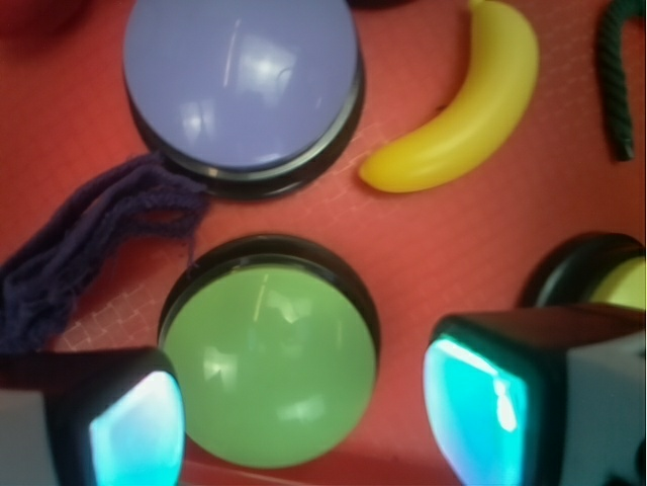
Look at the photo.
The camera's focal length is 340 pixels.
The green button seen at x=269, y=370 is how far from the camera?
10.5 centimeters
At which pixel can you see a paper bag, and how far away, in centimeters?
This image doesn't seem to have a paper bag in it.
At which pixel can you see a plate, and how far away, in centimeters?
This photo doesn't show any plate.
